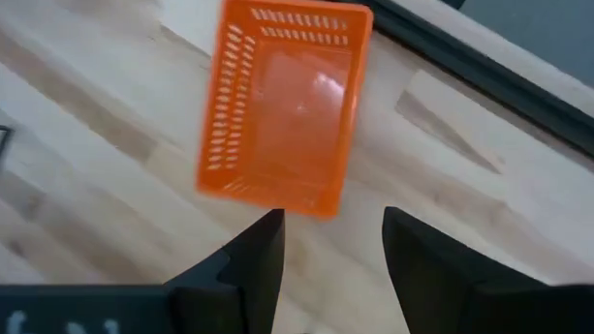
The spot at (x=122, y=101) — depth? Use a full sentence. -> From the viewpoint of this photo, the spot at (x=122, y=101) is 34.3 cm away.
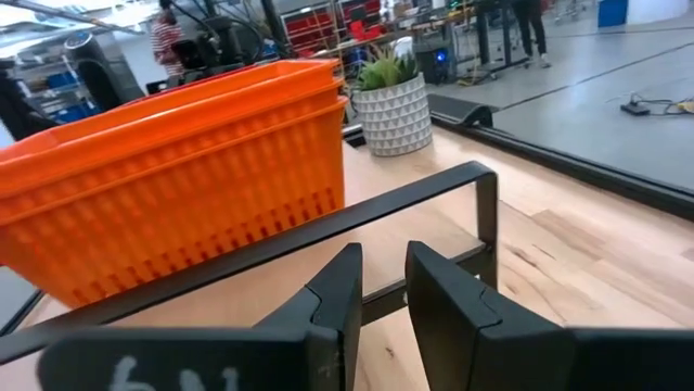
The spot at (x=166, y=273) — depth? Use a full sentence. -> From the viewpoint of this photo, the spot at (x=166, y=273) is 16.1 cm away.
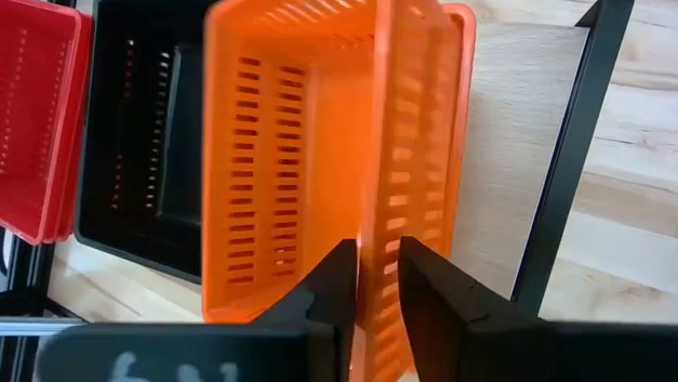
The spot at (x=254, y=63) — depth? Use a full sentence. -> From the viewpoint of this photo, the spot at (x=254, y=63) is 18.3 cm away.
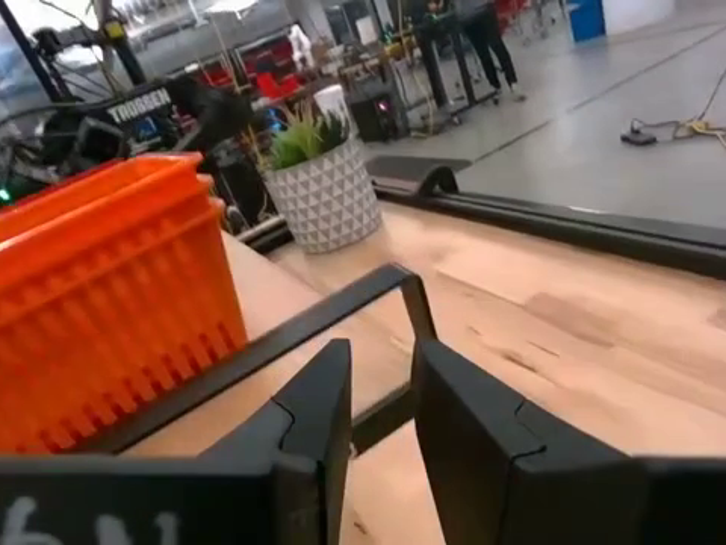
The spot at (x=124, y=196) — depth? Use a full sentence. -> From the viewpoint of this photo, the spot at (x=124, y=196) is 14.2 cm away.
